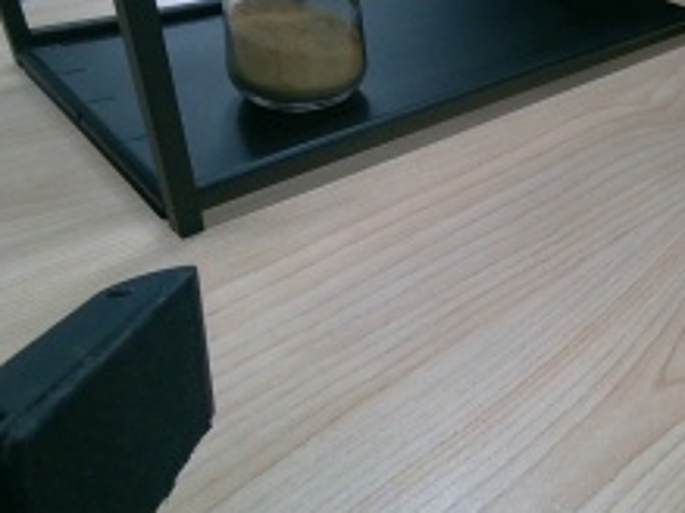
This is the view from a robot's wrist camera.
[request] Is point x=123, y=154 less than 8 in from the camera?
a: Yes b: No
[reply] b
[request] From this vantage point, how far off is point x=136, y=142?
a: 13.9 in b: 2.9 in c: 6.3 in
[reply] a
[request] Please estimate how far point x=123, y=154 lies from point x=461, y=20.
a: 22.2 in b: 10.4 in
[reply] b
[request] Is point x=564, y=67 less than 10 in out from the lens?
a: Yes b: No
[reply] b
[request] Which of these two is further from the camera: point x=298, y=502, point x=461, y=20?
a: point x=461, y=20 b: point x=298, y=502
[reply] a
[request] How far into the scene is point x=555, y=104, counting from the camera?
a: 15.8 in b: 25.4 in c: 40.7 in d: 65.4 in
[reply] a
